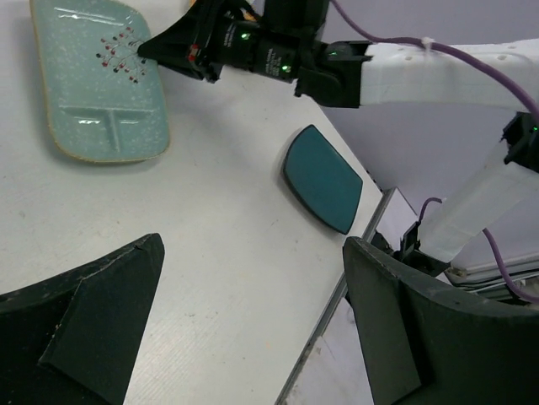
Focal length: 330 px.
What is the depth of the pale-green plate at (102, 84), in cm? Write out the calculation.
Real size ≈ 14.1 cm
Edges: (43, 87), (158, 69)
Size in the image = √((158 − 43)² + (87 − 69)²) = 116 px
Depth = focal length × real size ÷ size in the image = 330 × 14.1 ÷ 116 = 40.1 cm
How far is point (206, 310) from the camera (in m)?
0.401
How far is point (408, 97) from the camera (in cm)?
36.5
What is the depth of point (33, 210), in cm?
32.5
